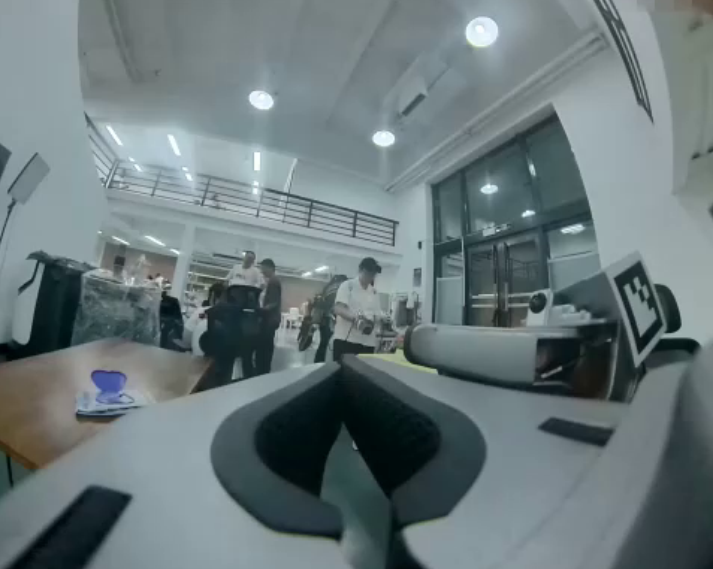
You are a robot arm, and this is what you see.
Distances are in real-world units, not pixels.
The distance from point [371, 335] to point [517, 99] is 456 cm.
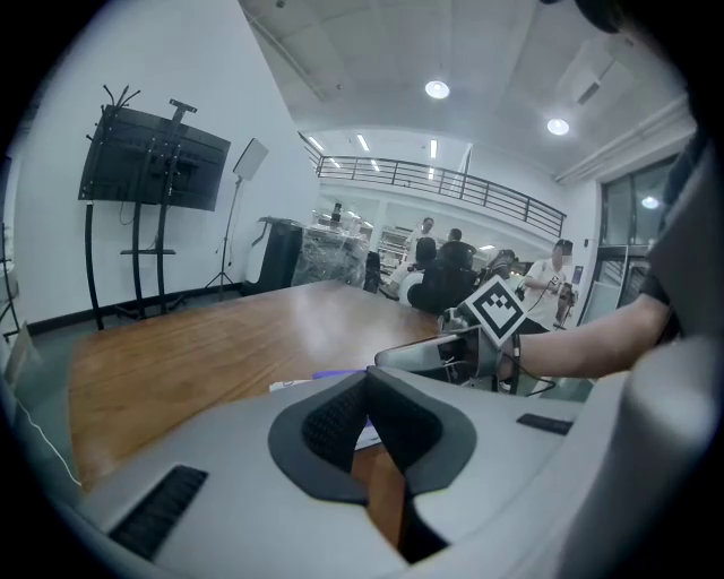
The distance from point [255, 180] to point [464, 275] is 235 cm.
